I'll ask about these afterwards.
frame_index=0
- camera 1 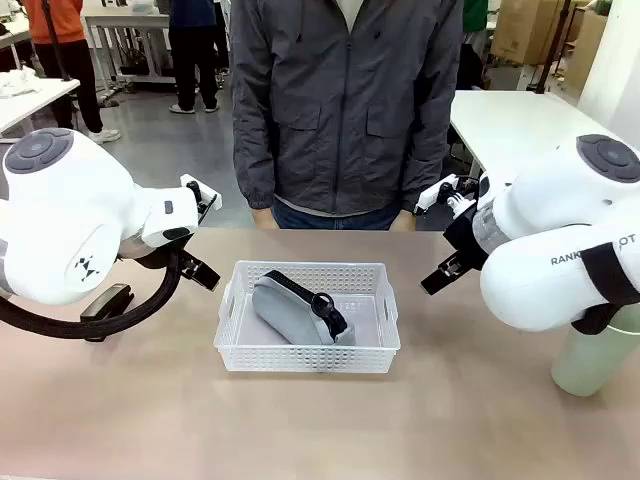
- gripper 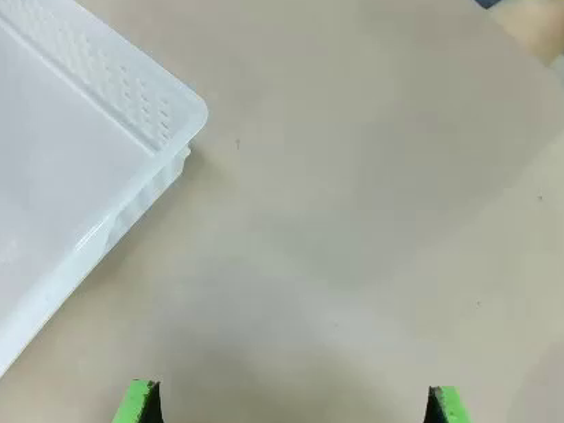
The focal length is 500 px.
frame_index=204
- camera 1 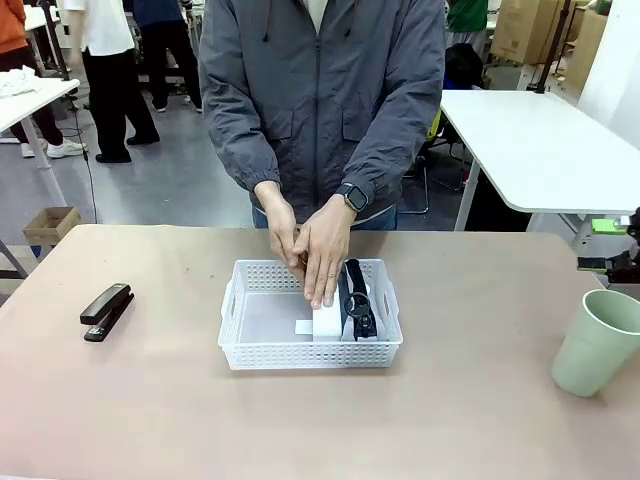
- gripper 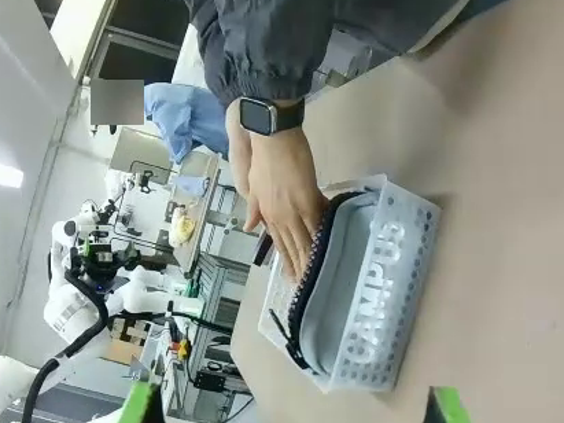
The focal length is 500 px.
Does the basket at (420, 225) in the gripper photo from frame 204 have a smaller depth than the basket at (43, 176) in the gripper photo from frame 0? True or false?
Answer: false
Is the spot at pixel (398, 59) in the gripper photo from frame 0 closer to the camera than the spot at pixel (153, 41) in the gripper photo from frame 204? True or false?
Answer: true
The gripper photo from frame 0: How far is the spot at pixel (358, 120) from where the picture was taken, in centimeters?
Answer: 28.5 centimeters
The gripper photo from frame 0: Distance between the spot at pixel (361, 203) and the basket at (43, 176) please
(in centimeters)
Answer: 17.6 centimeters
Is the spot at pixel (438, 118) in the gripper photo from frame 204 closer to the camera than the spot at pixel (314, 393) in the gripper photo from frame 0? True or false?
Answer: false
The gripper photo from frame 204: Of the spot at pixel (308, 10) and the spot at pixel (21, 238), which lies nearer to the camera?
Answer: the spot at pixel (308, 10)
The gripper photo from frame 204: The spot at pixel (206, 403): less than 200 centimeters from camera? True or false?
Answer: false
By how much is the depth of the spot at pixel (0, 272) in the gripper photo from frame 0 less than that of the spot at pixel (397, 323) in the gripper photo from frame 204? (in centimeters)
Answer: 23.0 centimeters
